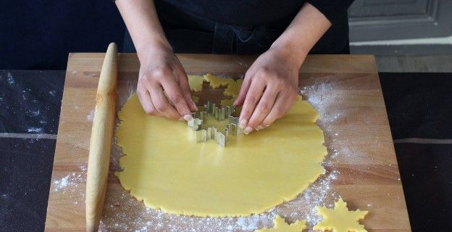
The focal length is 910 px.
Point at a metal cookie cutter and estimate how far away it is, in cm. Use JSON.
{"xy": [212, 130], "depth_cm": 162.5}
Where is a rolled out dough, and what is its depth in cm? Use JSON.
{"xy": [216, 166], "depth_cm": 157.7}
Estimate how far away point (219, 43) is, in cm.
180.3
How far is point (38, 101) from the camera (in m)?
1.81
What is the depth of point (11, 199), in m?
1.65
